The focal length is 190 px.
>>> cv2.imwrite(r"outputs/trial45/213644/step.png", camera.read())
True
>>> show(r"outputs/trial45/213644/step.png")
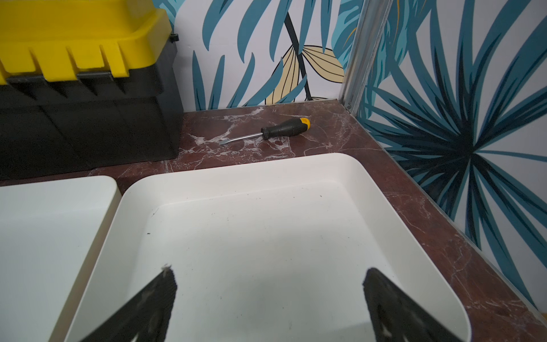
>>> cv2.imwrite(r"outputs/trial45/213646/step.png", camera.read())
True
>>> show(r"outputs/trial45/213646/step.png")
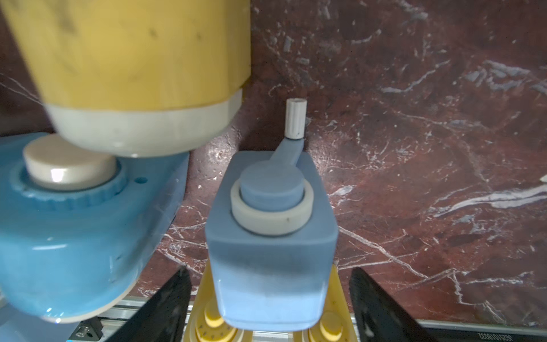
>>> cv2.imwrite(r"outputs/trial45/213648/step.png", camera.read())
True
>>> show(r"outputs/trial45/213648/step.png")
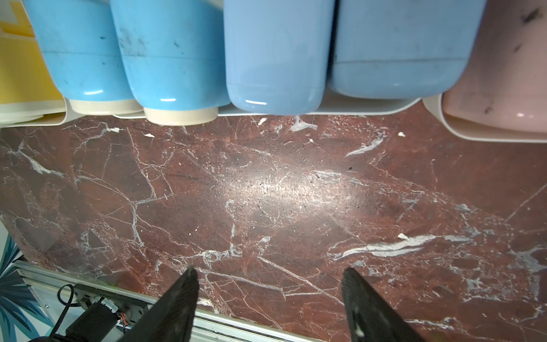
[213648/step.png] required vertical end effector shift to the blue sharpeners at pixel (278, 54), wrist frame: Up by 4 inches
